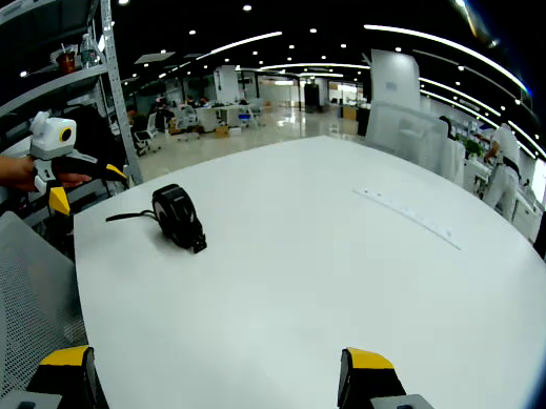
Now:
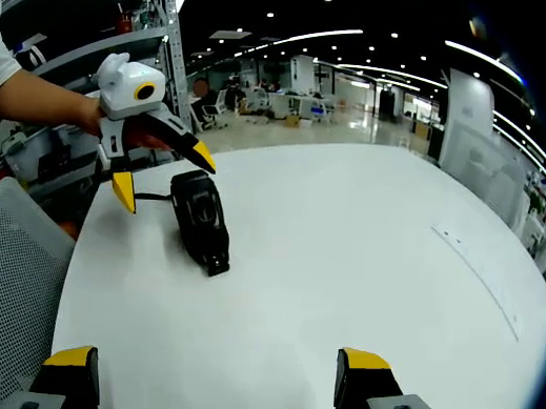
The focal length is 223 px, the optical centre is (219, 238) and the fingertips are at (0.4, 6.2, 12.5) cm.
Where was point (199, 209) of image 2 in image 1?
[180, 208]
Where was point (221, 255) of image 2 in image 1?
[199, 237]
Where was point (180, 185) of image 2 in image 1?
[161, 196]
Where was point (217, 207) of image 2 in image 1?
[191, 205]
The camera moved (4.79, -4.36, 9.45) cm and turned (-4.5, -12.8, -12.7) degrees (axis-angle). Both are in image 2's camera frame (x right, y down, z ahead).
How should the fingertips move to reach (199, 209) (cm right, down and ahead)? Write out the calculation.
Same point in image 1: (180, 208)
Lens distortion: small
With the camera's turn undone = (180, 208) rotated by (4.5, 12.8, 12.7) degrees = (239, 188)
Parallax in x = 239 - 199 = 40 px
Pixels from centre = 239 - 219 = 20 px
Depth = (focal length * move right - pixels from centre * move ahead) / parallax = (223 * 4.79 - 20 * 9.45) / 40 = (1068.17 - 189) / 40 = 879.17 / 40 = 22.0 cm
Right of the camera = (x - centre x) * depth / focal length = (199 - 219) * 22.0 / 223 = -2.0 cm
Down from the camera = (y - centre y) * depth / focal length = (209 - 238) * 22.0 / 223 = -2.9 cm
From the fingertips = (right, down, depth) - fingertips = (-2.0, -2.9, 22.0) - (0.4, 6.2, 12.5) = (-2.4, -9.1, 9.5) cm
Would the fingertips close on that exact spot? no
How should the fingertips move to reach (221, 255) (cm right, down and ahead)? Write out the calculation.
Same point in image 1: (199, 237)
Lens distortion: small
With the camera's turn undone = (199, 237) rotated by (4.5, 12.8, 12.7) degrees = (251, 221)
Parallax in y = 221 - 255 = -34 px
Pixels from centre = 221 - 238 = -17 px
Depth = (focal length * move down - pixels from centre * move ahead) / parallax = (223 * (-4.36) - (-17) * 9.45) / (-34) = (-972.28 - (-160.65)) / (-34) = -811.63 / (-34) = 23.9 cm
Right of the camera = (x - centre x) * depth / focal length = (221 - 219) * 23.9 / 223 = 0.2 cm
Down from the camera = (y - centre y) * depth / focal length = (255 - 238) * 23.9 / 223 = 1.8 cm
From the fingertips = (right, down, depth) - fingertips = (0.2, 1.8, 23.9) - (0.4, 6.2, 12.5) = (-0.2, -4.4, 11.4) cm
Would the fingertips close on that exact spot? no
